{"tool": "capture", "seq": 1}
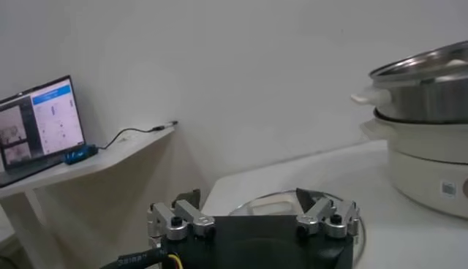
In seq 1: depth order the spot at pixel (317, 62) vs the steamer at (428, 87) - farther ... The spot at pixel (317, 62)
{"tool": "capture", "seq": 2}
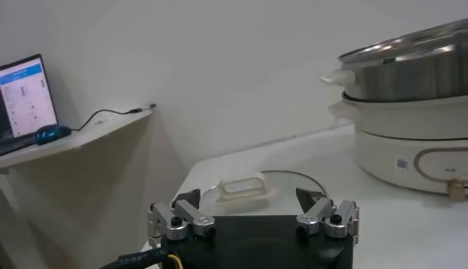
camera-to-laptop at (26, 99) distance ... 0.756 m
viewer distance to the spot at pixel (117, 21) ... 0.709 m
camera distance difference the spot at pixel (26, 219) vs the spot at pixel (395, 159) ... 0.584 m
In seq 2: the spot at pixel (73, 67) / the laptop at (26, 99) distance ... 0.183 m
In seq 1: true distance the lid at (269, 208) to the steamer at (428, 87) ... 0.294 m
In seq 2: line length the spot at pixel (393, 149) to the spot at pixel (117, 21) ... 0.774 m
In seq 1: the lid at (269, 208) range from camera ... 0.429 m
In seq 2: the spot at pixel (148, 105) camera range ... 0.770 m
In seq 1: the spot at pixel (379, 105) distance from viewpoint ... 0.394 m
